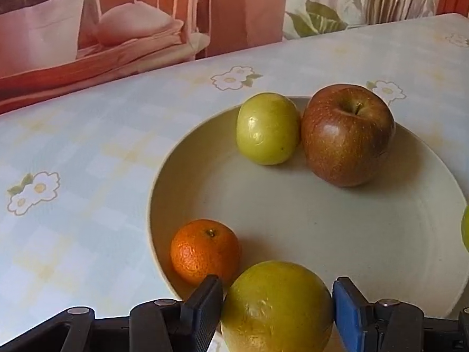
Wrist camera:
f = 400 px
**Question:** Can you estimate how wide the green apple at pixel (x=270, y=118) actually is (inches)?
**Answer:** 1.6

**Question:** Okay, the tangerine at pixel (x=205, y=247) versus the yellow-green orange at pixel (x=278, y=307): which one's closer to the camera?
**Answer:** yellow-green orange

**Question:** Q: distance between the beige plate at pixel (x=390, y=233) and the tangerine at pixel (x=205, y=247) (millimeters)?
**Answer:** 120

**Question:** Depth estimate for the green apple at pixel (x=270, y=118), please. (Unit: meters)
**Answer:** 0.248

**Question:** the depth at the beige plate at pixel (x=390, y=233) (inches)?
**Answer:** 9.6

